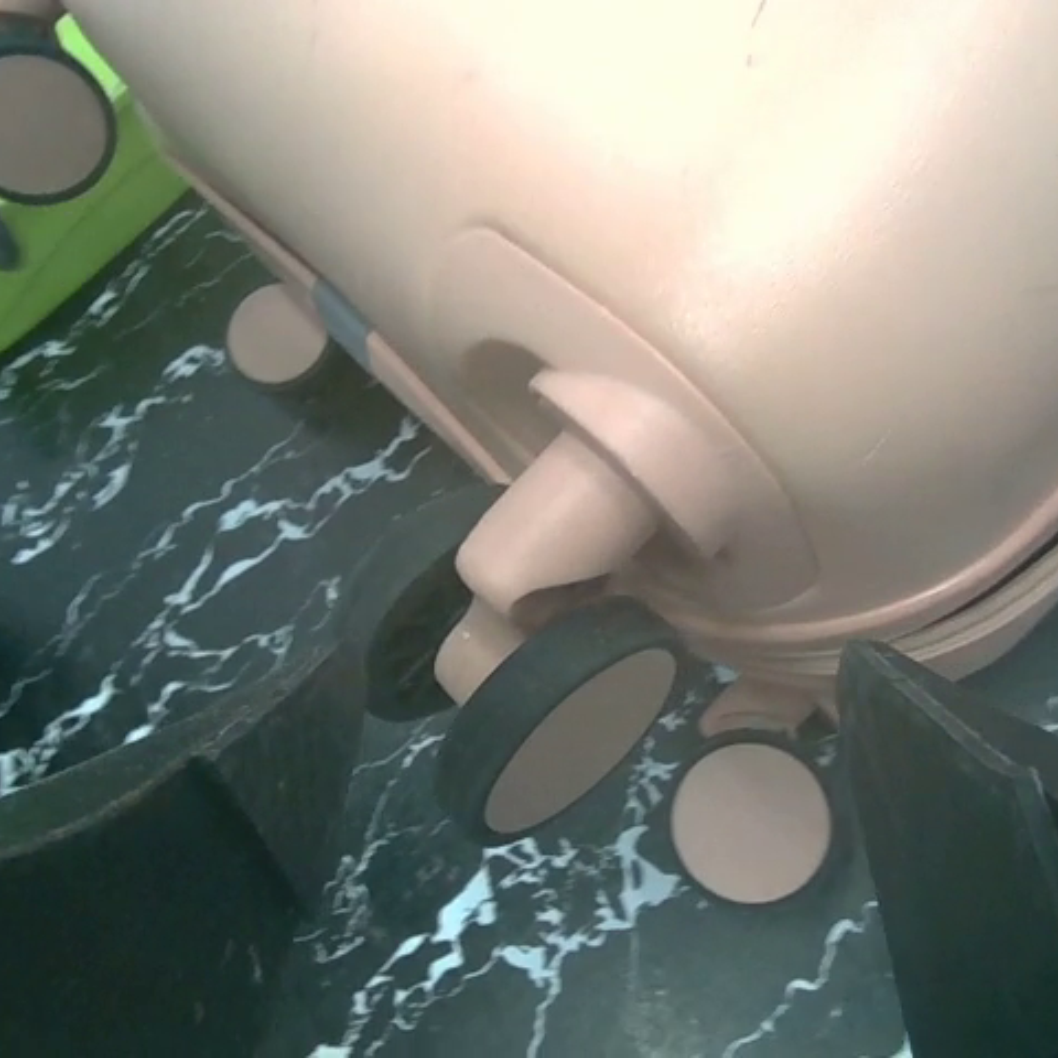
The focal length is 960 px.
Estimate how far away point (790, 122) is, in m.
0.142
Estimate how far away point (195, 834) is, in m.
0.088
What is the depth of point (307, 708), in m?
0.121
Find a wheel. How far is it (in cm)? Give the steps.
Position in the image: (554, 717)
Edge pixels: (453, 821), (657, 617)
Span in the image = √((657 − 453)² + (821 − 617)²) = 288 px
Real span ≈ 5.1 cm
Depth = focal length × real span ÷ span in the image = 960 × 5.1 ÷ 288 = 17.0 cm
